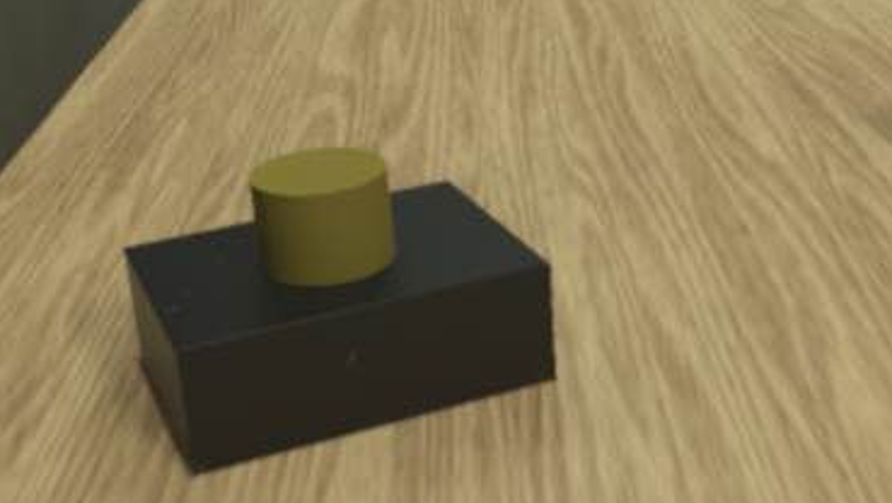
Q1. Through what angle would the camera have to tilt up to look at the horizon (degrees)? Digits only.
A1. 23

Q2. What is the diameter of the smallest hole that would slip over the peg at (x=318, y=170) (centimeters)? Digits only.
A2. 3

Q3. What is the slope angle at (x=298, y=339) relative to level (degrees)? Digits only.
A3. 90

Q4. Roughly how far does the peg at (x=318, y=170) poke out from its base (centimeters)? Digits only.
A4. 2

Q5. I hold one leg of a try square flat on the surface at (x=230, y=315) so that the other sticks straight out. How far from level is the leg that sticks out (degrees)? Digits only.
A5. 90

